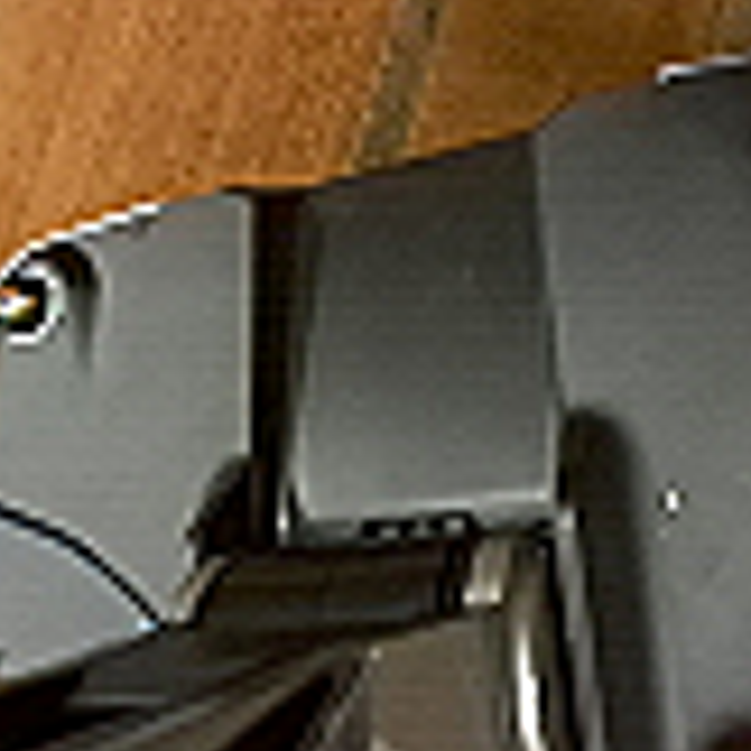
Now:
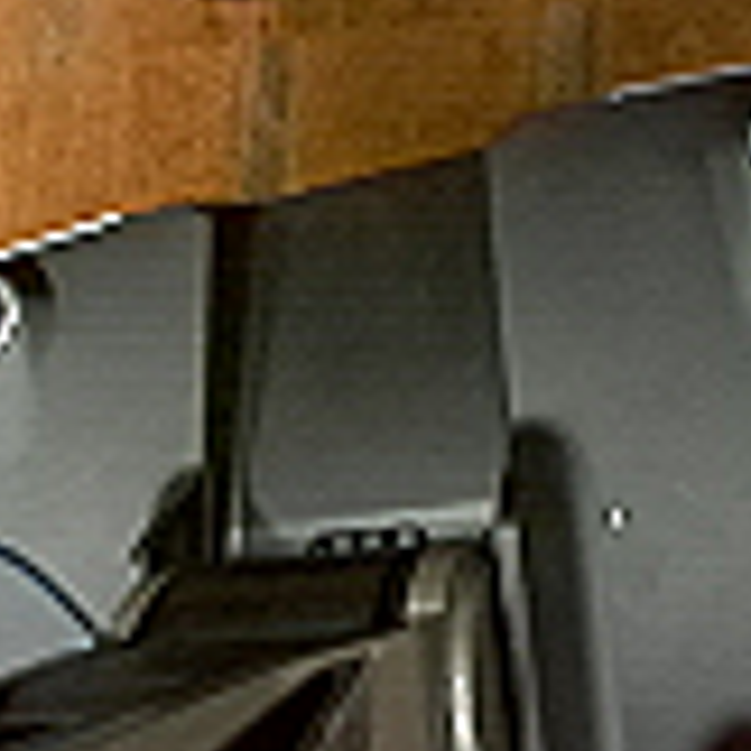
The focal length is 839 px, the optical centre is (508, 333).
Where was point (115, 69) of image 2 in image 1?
out of view
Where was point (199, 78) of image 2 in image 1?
out of view
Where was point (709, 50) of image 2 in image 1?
out of view
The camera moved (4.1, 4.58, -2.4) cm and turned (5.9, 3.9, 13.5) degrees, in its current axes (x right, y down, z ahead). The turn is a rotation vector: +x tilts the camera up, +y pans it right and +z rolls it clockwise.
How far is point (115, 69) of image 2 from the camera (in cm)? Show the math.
Same point in image 1: out of view, so can't triangulate
Estimated depth ≈ 92.6 cm
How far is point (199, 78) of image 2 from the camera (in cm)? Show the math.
Same point in image 1: out of view, so can't triangulate
Estimated depth ≈ 89.1 cm
